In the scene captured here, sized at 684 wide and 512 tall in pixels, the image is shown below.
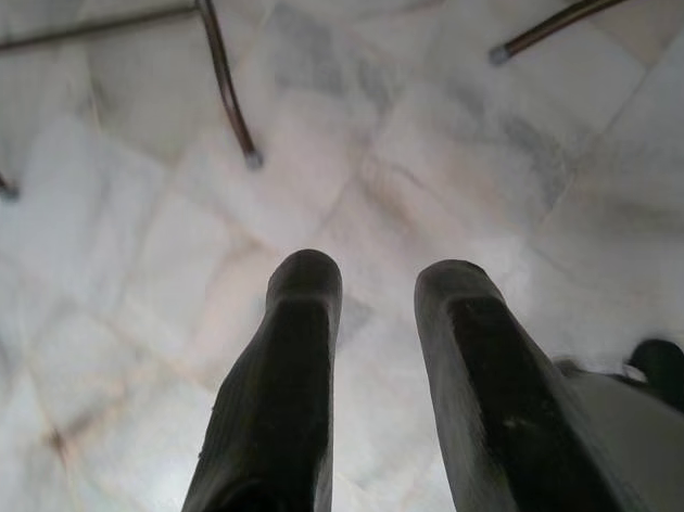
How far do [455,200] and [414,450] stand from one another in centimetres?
37.5

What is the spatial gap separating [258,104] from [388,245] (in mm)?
312

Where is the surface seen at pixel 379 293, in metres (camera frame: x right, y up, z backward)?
(0.057, -0.057, -0.669)

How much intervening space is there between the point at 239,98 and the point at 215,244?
0.24 meters

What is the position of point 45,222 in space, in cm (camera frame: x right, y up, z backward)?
(-53.4, 6.0, -80.1)

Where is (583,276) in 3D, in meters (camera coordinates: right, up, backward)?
(0.343, -0.029, -0.624)

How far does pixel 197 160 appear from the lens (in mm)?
739

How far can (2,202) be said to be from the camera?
0.83m

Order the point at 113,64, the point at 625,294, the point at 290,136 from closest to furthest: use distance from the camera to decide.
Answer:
1. the point at 625,294
2. the point at 290,136
3. the point at 113,64

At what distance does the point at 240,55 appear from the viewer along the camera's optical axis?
0.73m

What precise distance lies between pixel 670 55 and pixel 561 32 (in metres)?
0.15

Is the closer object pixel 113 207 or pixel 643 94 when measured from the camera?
pixel 643 94

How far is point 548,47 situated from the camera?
2.104ft

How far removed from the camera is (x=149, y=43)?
0.78 metres

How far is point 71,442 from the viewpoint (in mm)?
759

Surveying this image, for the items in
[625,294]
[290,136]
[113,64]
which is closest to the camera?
[625,294]

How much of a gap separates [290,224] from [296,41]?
296 mm

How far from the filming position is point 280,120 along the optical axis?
71.2 centimetres

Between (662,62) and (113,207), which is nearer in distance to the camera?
(662,62)

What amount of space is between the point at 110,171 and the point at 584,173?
770mm

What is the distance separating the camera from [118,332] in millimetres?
751

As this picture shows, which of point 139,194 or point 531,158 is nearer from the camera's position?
point 531,158

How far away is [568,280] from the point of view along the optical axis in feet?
2.06
